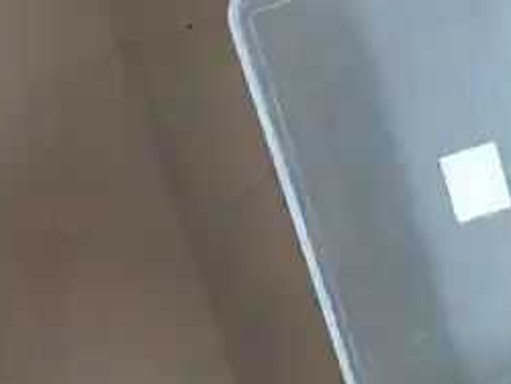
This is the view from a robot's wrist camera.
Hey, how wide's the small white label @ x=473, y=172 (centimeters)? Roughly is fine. 4 cm
